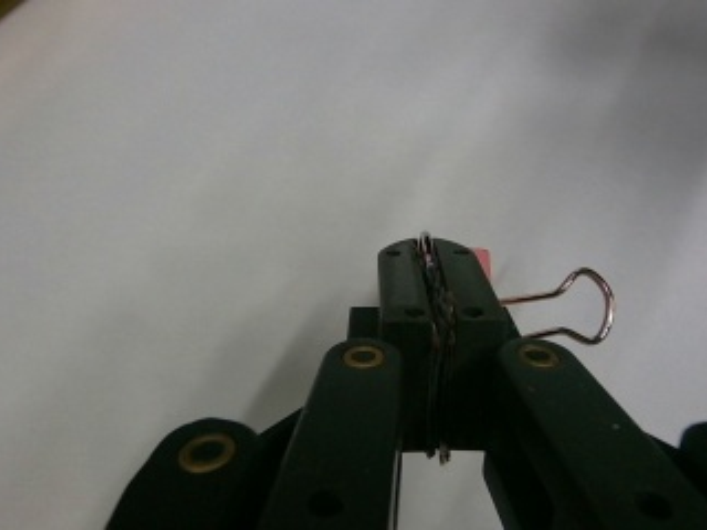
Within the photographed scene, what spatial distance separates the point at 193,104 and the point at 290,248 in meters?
0.07

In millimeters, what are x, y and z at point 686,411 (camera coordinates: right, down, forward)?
(100, 44, 138)

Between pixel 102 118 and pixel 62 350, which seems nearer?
pixel 62 350

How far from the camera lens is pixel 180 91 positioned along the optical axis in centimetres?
18.5

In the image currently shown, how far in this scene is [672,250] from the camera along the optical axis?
0.524ft

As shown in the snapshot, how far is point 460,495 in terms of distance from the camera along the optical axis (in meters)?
0.13

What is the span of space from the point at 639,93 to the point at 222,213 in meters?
0.17

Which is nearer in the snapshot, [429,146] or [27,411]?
[27,411]

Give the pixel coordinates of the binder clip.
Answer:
(484, 263)

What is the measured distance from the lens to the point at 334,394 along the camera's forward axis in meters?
0.07

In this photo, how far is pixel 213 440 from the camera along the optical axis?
0.06m

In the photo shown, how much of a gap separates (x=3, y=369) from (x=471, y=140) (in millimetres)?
168

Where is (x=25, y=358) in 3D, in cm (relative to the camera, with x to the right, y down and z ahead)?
(-9.6, 2.8, 14.4)

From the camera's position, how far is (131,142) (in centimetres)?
17.5

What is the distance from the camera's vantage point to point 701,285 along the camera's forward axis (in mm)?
154

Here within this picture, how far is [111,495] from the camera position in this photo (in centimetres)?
13.0

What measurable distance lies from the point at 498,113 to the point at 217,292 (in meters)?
0.12

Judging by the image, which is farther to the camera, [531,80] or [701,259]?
[531,80]
